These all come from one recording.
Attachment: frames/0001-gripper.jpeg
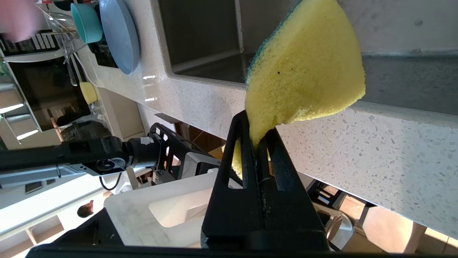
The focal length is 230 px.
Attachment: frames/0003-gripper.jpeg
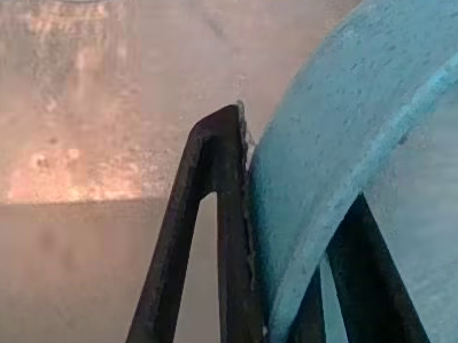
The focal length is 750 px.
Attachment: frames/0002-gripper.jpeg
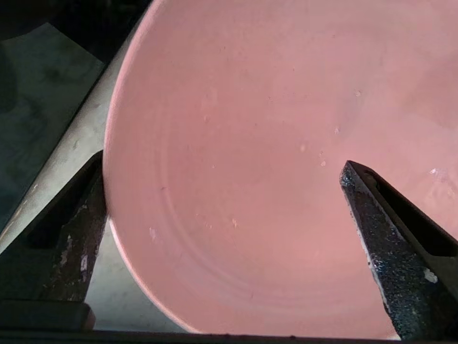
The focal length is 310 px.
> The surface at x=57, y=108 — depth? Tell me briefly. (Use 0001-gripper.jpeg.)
It's 124.1 cm away.
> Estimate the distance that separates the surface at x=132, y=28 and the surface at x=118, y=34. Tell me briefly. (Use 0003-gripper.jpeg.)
0.7 cm or so.
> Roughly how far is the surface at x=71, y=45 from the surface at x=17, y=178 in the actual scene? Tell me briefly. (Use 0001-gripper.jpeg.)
Just about 71.7 cm.
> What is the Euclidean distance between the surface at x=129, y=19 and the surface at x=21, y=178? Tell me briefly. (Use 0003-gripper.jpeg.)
Somewhere around 8.2 cm.
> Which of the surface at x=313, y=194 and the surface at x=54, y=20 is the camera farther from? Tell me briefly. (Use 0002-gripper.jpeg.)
The surface at x=313, y=194 lies farther out.
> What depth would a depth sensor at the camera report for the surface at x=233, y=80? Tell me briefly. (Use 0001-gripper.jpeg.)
Depth: 37.6 cm.
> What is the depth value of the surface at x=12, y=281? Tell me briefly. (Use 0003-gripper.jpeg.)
32.7 cm or so.
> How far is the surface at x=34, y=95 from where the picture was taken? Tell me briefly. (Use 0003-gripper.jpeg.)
Approximately 30.8 cm.
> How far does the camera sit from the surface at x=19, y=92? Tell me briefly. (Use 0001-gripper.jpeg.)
The surface at x=19, y=92 sits about 111.9 cm away.
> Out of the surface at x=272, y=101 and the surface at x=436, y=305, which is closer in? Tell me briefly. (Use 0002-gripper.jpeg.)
The closer one is the surface at x=436, y=305.
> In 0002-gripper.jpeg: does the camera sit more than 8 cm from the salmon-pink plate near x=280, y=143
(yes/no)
yes
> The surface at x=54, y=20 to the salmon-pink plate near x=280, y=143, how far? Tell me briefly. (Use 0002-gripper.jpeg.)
Approximately 11.1 cm.
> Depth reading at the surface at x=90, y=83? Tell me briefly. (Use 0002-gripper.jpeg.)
Around 13.0 cm.
